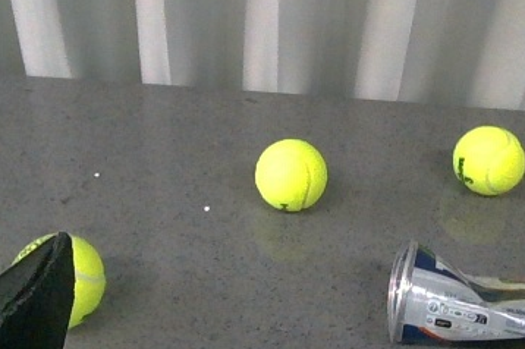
In the pointing direction, the distance still to close between the jaws and the lettered tennis ball at pixel column 292, row 167 is 36.7 cm.
